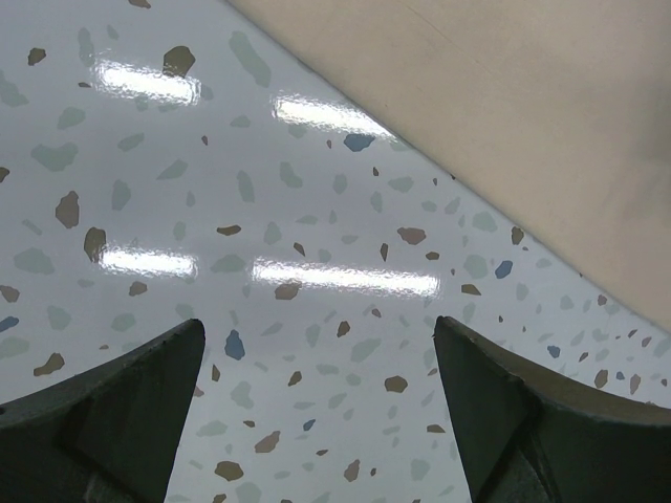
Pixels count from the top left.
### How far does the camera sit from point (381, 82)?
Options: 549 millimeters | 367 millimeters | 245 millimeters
245 millimeters

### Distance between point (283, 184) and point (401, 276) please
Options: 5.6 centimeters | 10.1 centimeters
10.1 centimeters

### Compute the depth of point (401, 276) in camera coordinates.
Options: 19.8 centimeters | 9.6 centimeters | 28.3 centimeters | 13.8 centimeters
28.3 centimeters

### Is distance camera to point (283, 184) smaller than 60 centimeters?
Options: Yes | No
Yes

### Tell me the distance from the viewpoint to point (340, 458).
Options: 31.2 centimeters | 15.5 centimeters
31.2 centimeters

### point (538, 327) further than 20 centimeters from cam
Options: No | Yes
Yes

